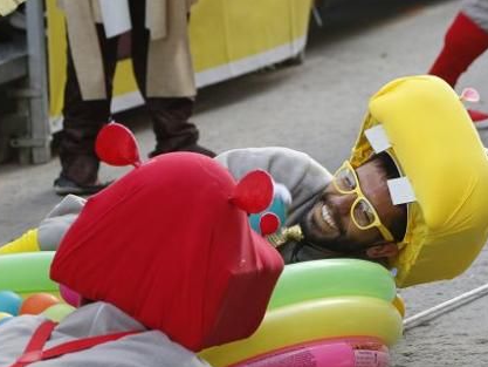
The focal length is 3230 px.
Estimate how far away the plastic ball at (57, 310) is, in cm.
688.5
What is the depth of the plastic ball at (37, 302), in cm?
743.7
